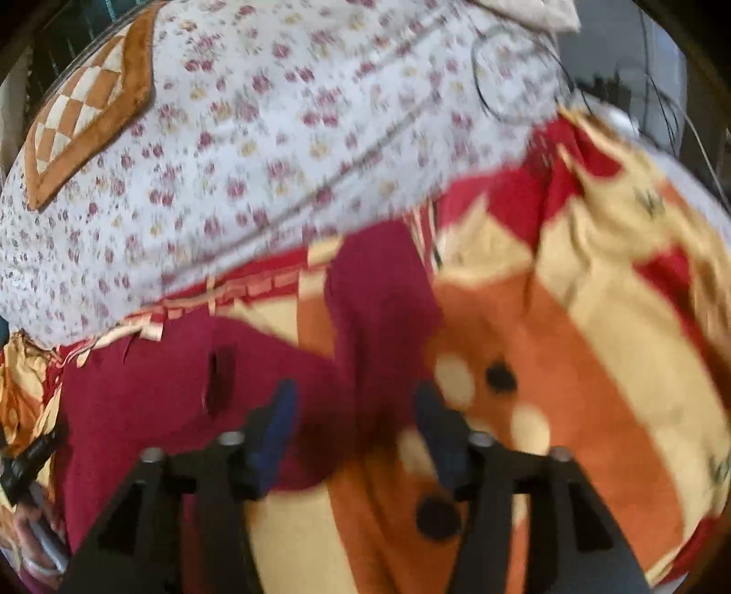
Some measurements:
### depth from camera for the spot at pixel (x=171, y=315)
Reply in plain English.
The depth at the spot at pixel (x=171, y=315) is 33.8cm.

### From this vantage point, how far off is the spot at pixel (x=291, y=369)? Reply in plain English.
The depth of the spot at pixel (x=291, y=369) is 22.0cm.

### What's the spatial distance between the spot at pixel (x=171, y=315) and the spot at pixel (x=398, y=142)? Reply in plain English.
Measured point to point, the spot at pixel (x=171, y=315) and the spot at pixel (x=398, y=142) are 38.6cm apart.

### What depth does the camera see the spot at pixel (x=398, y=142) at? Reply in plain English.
From the look of it, the spot at pixel (x=398, y=142) is 30.8cm from the camera.

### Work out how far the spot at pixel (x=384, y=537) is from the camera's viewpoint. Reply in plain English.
The spot at pixel (x=384, y=537) appears at a camera distance of 12.5cm.

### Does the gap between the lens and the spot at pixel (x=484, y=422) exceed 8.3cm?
Yes

